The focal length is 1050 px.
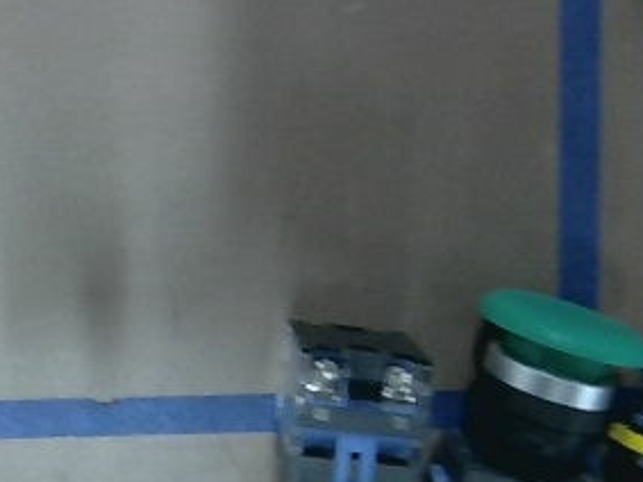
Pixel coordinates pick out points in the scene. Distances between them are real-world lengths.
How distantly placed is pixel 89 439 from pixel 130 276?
4.3 cm

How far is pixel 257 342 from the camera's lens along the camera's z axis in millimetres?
263

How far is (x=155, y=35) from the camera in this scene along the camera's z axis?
0.824ft

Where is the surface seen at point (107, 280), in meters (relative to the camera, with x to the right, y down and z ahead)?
(-0.052, 0.010, 0.256)

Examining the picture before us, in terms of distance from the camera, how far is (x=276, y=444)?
26.6cm

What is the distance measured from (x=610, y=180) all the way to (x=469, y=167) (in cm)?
3.4

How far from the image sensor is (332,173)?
0.853ft

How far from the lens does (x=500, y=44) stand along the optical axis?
0.859 ft

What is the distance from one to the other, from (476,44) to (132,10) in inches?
3.22

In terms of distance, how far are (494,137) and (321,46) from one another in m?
0.047

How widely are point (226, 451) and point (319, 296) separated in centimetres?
4.6

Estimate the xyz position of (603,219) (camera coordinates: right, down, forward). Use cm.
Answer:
(6.8, -0.5, 27.0)

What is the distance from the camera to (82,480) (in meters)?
0.260

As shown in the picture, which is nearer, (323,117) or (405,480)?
(405,480)

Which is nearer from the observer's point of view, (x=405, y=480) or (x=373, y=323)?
(x=405, y=480)

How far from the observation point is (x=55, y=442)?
25.9cm

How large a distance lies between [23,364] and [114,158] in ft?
0.186

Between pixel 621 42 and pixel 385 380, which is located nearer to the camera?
pixel 385 380

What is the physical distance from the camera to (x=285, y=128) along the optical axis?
257 millimetres

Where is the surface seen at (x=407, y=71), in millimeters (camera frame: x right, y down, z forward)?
(20, -40, 260)

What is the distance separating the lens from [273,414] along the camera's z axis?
265 mm
